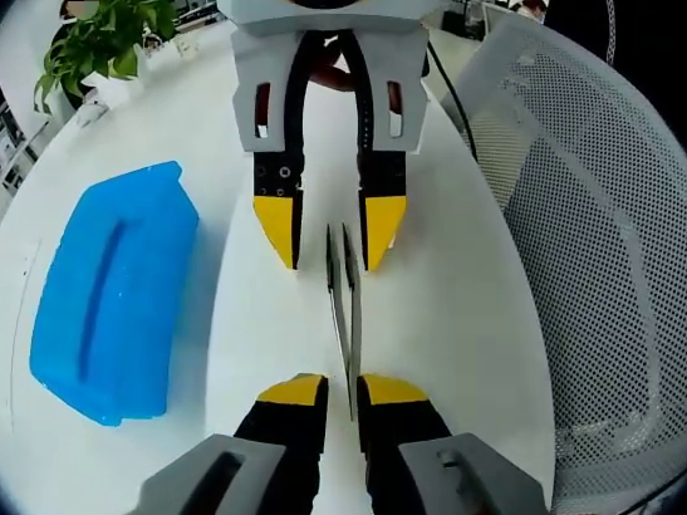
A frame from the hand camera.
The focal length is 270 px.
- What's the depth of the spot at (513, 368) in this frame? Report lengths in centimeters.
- 12.7 centimeters
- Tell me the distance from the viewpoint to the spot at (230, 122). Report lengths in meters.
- 0.257 meters
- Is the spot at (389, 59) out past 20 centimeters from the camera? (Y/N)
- N
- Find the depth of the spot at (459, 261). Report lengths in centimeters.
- 16.4 centimeters
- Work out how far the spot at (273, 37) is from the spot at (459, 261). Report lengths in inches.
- 6.5 inches
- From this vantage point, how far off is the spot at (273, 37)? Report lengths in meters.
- 0.079 meters
